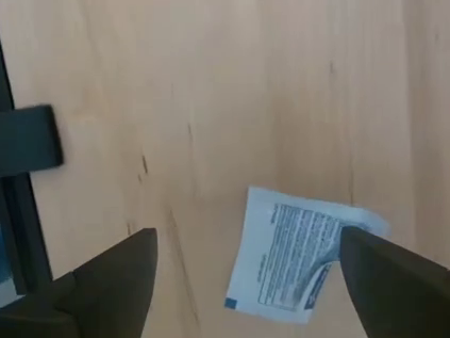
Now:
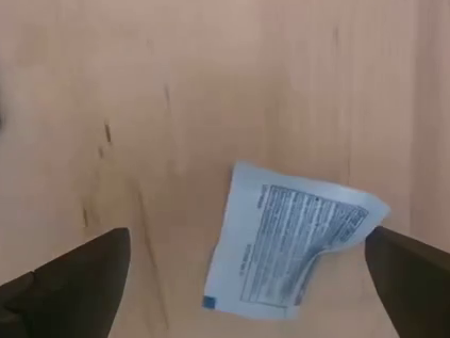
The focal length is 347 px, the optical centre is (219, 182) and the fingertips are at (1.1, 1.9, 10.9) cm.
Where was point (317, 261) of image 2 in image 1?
[326, 271]
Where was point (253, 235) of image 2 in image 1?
[268, 246]
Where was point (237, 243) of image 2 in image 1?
[254, 254]
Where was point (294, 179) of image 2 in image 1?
[301, 200]
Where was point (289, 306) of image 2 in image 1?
[300, 309]
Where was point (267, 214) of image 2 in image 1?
[279, 229]
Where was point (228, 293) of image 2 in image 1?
[247, 297]
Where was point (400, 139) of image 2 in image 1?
[400, 159]
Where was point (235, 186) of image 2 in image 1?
[250, 205]
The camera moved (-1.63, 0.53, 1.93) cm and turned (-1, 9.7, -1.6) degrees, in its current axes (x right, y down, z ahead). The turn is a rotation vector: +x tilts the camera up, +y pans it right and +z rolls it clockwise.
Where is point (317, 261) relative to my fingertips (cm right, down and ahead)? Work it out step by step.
Same point in image 1: (326, 271)
Lens distortion: small
With the camera's turn undone = (326, 271) rotated by (1, -9.7, 1.6) degrees = (262, 264)
Shift in x = 262 - 317 = -55 px
Pixels from centre = 262 - 219 = 43 px
Depth = (focal length * move right - pixels from centre * move ahead) / shift = (347 * (-1.63) - 43 * 1.93) / (-55) = (-565.61 - 82.99) / (-55) = -648.6 / (-55) = 11.8 cm
Right of the camera = (x - centre x) * depth / focal length = (317 - 219) * 11.8 / 347 = 3.3 cm
Down from the camera = (y - centre y) * depth / focal length = (261 - 182) * 11.8 / 347 = 2.7 cm
From the fingertips = (right, down, depth) - fingertips = (3.3, 2.7, 11.8) - (1.1, 1.9, 10.9) = (2.2, 0.8, 0.9) cm
Would closing now pinch that exact spot? maybe
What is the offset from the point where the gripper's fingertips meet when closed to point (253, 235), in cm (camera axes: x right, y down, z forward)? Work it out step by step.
Same point in image 1: (268, 246)
Lens distortion: small
With the camera's turn undone = (268, 246) rotated by (1, -9.7, 1.6) degrees = (207, 240)
Shift in x = 207 - 253 = -46 px
Pixels from centre = 207 - 219 = -12 px
Depth = (focal length * move right - pixels from centre * move ahead) / shift = (347 * (-1.63) - (-12) * 1.93) / (-46) = (-565.61 - (-23.16)) / (-46) = -542.45 / (-46) = 11.8 cm
Right of the camera = (x - centre x) * depth / focal length = (253 - 219) * 11.8 / 347 = 1.2 cm
Down from the camera = (y - centre y) * depth / focal length = (235 - 182) * 11.8 / 347 = 1.8 cm
From the fingertips = (right, down, depth) - fingertips = (1.2, 1.8, 11.8) - (1.1, 1.9, 10.9) = (0.1, -0.1, 0.9) cm
Would closing now pinch that exact spot? maybe
